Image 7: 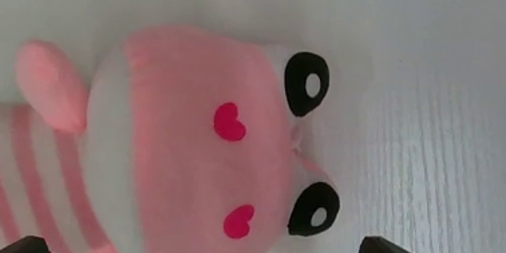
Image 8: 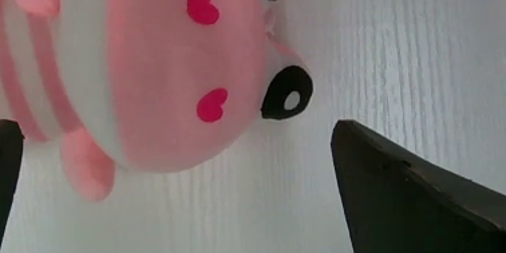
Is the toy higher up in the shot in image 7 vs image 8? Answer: No
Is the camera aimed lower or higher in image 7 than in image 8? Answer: Higher
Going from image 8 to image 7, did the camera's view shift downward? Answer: No
